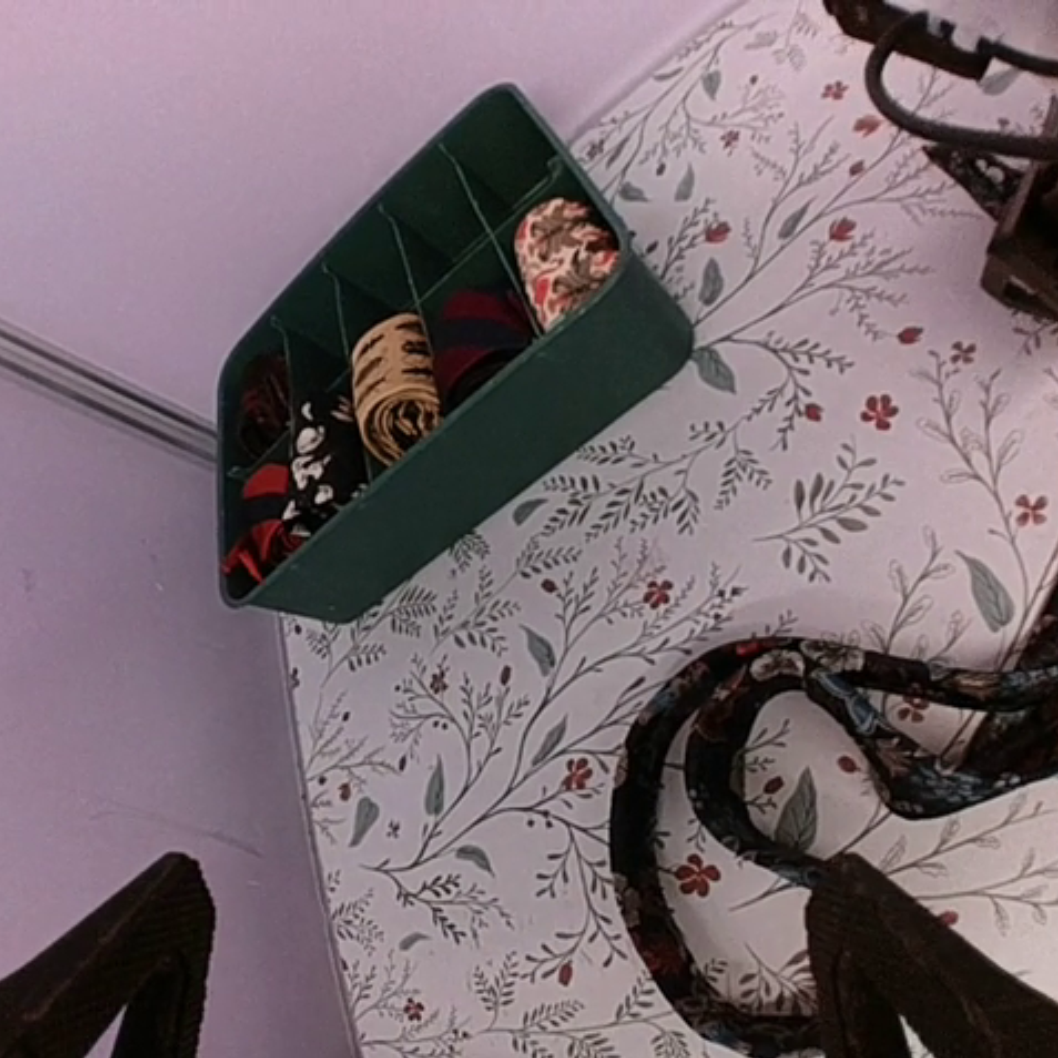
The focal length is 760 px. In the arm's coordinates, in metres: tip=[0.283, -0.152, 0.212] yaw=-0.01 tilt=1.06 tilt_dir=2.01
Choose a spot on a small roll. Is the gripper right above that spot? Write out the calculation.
Small roll: at (566, 253)
Where the gripper would land: (855, 857)
Offset right in the picture ≈ -0.064 m
Offset up in the picture ≈ 0.261 m
Picture right, in the arm's axes = (cos(yaw), sin(yaw)) = (cos(-0.01), sin(-0.01)) = (1.000, -0.010)
Picture up, in the arm's axes = (-sin(yaw), cos(yaw)) = (0.010, 1.000)
Move = offset right · picture right + offset up · picture up = -0.064 · (1.000, -0.010) + 0.261 · (0.010, 1.000) = (-0.061, 0.262) m
Target = tip + move = (0.283, -0.152) + (-0.061, 0.262) = (0.222, 0.110) m
Length of the move = √((-0.061)² + 0.262²) = 0.269 m
Lined up (within 0.02 m)? 0.269 ≥ 0.02, so no
